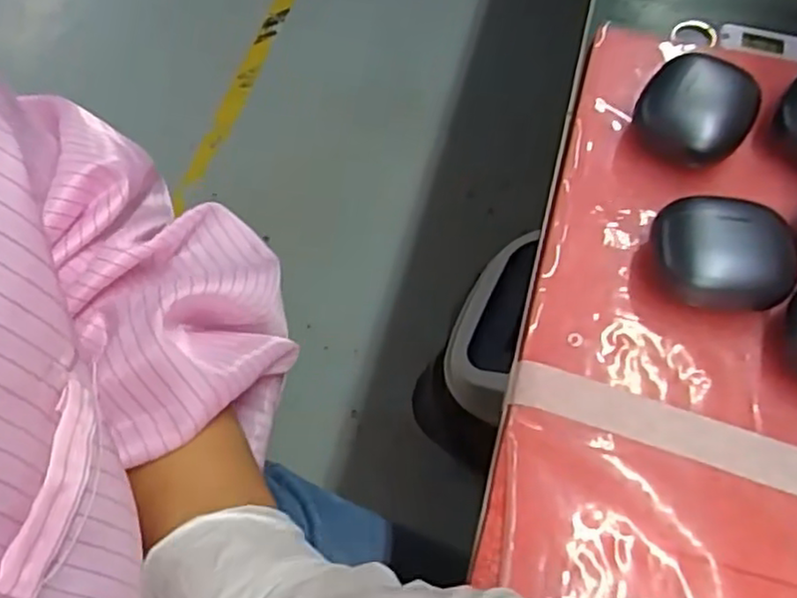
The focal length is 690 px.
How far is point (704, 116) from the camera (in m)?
0.311
